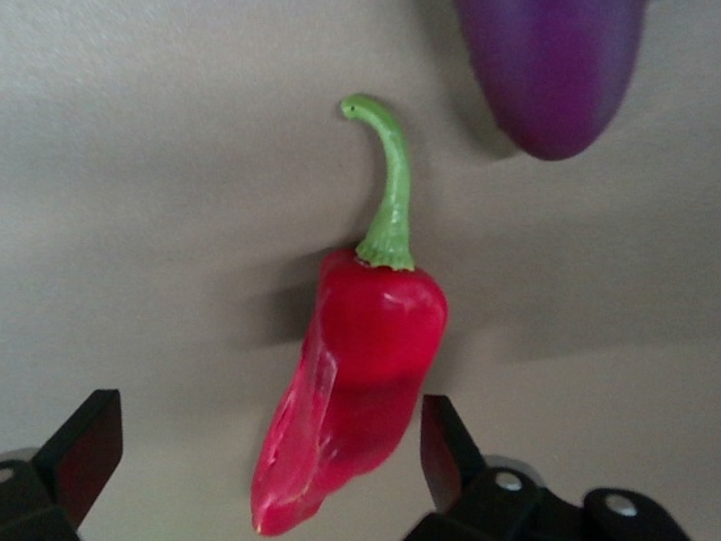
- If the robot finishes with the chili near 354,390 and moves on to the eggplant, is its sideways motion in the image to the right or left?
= right
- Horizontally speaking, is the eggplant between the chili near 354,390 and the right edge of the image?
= yes
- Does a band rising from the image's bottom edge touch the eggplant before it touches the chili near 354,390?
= no
